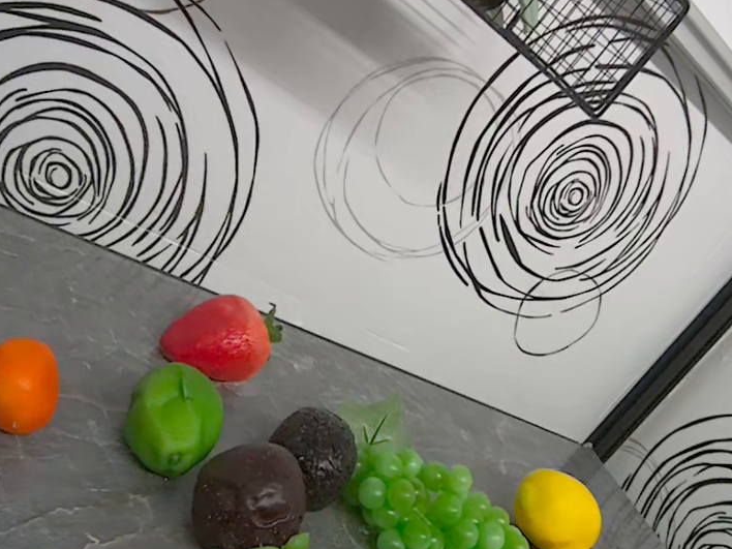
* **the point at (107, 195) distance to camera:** 22.9 inches.
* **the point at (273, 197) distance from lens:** 25.0 inches.
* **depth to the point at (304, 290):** 27.1 inches.
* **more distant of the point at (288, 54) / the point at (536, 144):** The point at (536, 144).
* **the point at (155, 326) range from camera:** 19.9 inches.
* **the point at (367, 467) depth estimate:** 18.1 inches.
